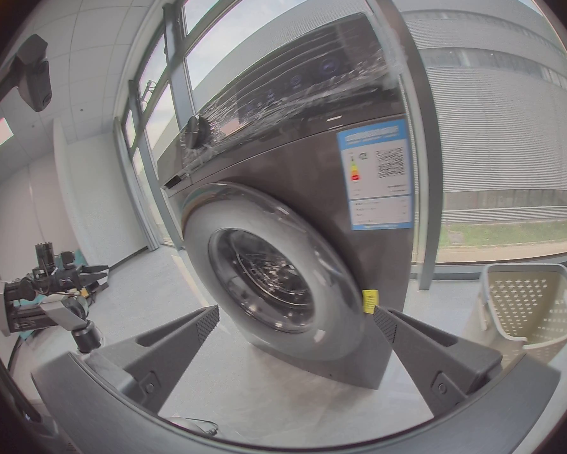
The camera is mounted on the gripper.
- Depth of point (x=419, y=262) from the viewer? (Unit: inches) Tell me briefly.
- Close to 25.0 inches.
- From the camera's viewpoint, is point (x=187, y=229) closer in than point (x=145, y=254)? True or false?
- True.
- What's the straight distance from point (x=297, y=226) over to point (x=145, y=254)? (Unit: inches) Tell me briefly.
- Close to 151.9 inches.
